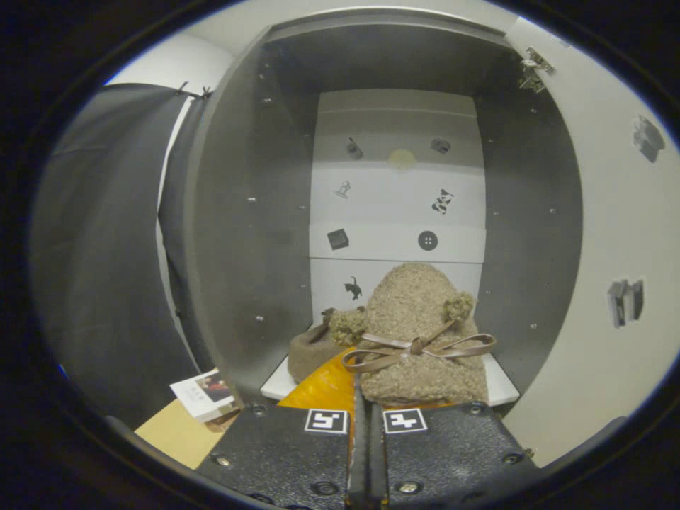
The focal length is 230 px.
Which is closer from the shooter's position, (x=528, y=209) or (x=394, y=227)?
(x=528, y=209)

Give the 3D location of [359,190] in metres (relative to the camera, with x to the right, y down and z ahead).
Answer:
(0.034, -0.138, 0.408)

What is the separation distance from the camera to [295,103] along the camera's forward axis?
30.6 centimetres

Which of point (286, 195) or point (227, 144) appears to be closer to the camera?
point (227, 144)

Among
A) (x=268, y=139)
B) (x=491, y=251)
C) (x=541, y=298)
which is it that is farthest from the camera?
(x=491, y=251)

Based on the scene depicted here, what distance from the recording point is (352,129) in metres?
0.398

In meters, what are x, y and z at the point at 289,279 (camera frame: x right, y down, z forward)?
(-0.081, 0.044, 0.357)

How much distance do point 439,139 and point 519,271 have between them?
1.051ft

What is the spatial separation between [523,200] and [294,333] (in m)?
0.428

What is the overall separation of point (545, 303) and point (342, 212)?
367 millimetres

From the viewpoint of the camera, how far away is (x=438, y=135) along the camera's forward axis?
364 mm

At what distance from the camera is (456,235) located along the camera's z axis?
38.0cm

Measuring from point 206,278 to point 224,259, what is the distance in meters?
0.033

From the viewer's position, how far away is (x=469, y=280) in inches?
15.17

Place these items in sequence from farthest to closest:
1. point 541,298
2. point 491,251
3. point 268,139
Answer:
1. point 491,251
2. point 268,139
3. point 541,298

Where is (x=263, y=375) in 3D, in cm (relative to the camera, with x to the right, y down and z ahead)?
(-10.9, 18.3, 25.4)

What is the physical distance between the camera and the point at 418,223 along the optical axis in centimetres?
39.2

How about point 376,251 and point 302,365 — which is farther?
point 376,251

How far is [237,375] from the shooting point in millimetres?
206

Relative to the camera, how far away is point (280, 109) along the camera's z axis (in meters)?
0.267

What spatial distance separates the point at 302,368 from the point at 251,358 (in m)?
0.070

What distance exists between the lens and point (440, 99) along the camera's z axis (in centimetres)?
34.9

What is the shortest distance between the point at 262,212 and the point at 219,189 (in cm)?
8.5
